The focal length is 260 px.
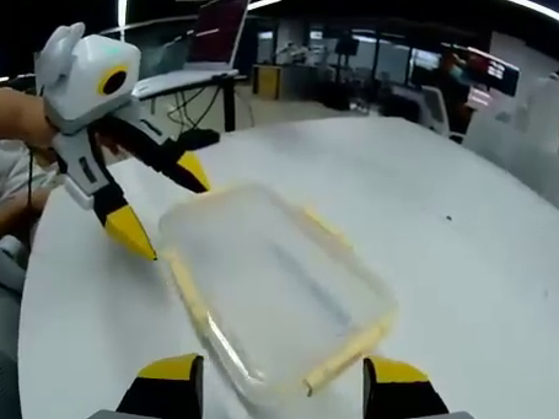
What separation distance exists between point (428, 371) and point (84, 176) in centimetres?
31.2

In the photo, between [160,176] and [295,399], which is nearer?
[295,399]

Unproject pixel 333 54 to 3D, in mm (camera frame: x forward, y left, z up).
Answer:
(4178, -986, 2927)

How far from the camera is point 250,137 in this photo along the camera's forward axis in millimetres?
590

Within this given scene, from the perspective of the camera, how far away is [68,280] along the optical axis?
0.217 m

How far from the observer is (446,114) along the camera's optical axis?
1.695m

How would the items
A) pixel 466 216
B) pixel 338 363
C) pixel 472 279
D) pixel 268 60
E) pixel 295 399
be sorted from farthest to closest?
pixel 268 60, pixel 466 216, pixel 472 279, pixel 295 399, pixel 338 363

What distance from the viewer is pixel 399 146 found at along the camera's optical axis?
23.96 inches

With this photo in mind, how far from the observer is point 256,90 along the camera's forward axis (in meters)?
4.801

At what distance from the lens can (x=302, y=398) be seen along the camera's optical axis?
14.5cm

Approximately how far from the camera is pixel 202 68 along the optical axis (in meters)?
0.655

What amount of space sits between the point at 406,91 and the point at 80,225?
454.0cm

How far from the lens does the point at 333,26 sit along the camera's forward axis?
3.909 meters

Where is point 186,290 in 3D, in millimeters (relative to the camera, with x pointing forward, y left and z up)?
(141, 55, -46)

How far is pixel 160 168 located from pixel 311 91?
5152mm

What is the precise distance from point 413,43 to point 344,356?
4.706 metres

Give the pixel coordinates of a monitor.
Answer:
[225, 22]

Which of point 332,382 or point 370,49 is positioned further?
point 370,49
